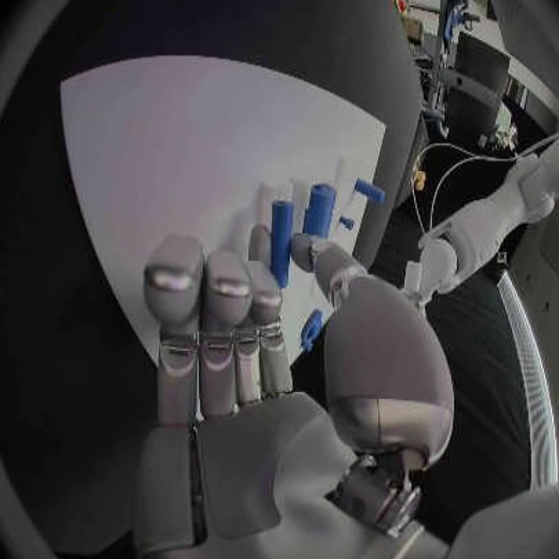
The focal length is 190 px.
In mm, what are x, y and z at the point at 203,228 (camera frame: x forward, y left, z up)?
(115, 50, 27)

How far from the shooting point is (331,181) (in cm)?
20.0

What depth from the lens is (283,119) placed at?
119 millimetres

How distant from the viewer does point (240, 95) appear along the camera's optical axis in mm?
90

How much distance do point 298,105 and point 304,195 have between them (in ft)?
0.23

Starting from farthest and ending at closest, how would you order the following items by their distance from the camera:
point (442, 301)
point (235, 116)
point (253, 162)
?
point (442, 301) > point (253, 162) > point (235, 116)

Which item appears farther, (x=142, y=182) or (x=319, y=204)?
(x=319, y=204)

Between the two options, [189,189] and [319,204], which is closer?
[189,189]

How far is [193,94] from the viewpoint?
0.07m

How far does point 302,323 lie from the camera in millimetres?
335

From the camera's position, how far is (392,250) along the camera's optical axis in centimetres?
171.5

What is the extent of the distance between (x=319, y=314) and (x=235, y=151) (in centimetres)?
29.1

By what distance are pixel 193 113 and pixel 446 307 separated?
2.02m

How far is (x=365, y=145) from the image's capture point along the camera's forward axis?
0.22 meters

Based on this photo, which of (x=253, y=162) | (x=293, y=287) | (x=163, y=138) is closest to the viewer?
(x=163, y=138)

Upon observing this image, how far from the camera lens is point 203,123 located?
0.278 feet

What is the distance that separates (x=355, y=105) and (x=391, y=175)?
32.6cm

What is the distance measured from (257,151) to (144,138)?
0.237 feet

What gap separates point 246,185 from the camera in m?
0.12

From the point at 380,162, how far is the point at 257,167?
0.31 meters

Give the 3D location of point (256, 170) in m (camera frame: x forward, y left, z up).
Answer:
(0.124, 0.017, 0.062)

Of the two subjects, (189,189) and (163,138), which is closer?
(163,138)

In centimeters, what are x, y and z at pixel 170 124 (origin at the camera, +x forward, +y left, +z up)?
(7.3, 5.5, 6.2)
